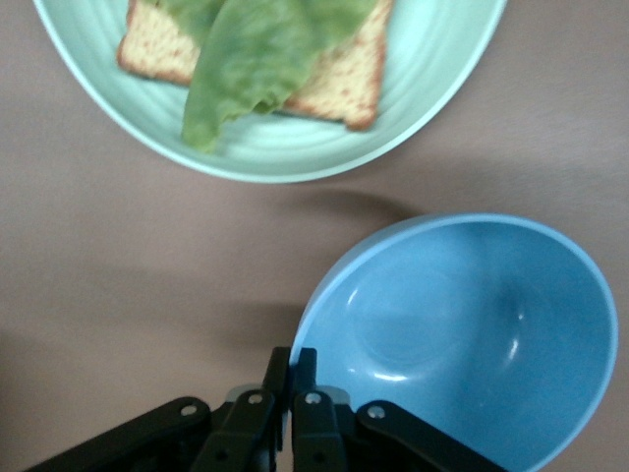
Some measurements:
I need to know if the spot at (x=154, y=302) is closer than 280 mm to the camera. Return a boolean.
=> true
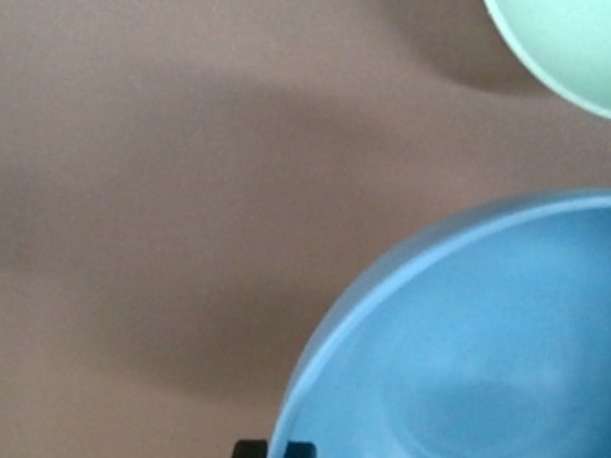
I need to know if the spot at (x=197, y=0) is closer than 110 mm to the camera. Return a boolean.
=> false
